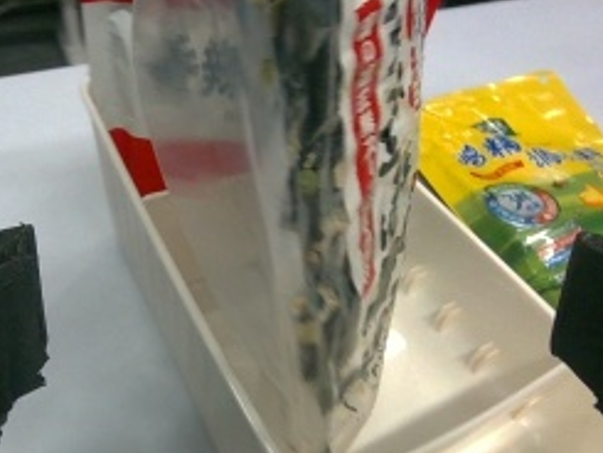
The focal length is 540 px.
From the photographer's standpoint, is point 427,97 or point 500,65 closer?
point 427,97

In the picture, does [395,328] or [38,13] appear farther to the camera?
[38,13]

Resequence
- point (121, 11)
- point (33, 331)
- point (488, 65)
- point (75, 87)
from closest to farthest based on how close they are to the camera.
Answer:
point (33, 331), point (121, 11), point (75, 87), point (488, 65)

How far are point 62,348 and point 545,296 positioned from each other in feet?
0.793

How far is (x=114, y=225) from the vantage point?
0.279m

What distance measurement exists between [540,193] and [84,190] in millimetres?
273

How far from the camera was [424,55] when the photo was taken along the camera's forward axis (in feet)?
1.627

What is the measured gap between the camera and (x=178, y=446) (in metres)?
0.214

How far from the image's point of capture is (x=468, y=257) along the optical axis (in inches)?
10.00

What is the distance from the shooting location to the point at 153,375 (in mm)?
234

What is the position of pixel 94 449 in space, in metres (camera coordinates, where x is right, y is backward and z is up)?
(-0.083, -0.206, -0.090)

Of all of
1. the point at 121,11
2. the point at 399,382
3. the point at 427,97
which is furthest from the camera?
the point at 427,97

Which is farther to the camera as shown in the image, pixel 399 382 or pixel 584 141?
pixel 584 141

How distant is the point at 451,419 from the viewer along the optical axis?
238mm

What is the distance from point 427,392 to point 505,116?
24.1 centimetres

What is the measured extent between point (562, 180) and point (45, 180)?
0.317m

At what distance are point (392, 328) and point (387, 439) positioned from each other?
58 mm

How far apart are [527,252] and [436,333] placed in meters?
0.076

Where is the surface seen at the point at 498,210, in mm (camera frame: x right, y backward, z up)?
(113, -321, 9)

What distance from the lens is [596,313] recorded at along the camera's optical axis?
85 millimetres

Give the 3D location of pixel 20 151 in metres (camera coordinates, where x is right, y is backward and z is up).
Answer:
(-0.180, -0.327, 0.048)

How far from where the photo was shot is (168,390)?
230 millimetres

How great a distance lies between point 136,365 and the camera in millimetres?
236
